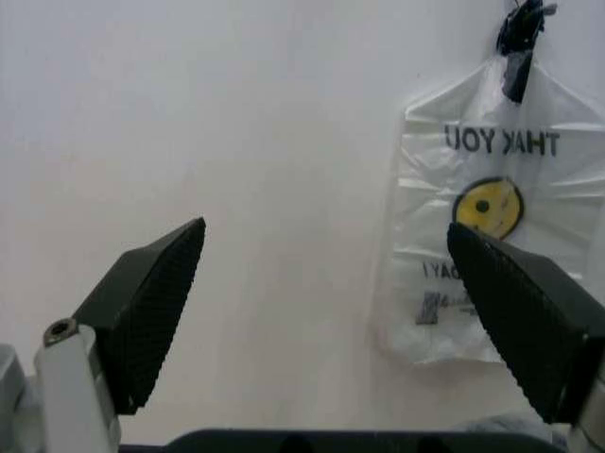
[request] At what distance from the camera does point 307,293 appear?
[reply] approximately 49.7 centimetres
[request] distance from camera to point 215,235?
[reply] approximately 47.3 centimetres
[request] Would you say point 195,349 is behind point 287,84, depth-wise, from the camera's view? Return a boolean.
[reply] true
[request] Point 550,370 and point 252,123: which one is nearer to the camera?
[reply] point 550,370
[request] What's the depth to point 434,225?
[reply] approximately 45.0 centimetres
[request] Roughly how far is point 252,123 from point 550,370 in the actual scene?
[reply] approximately 41.2 centimetres
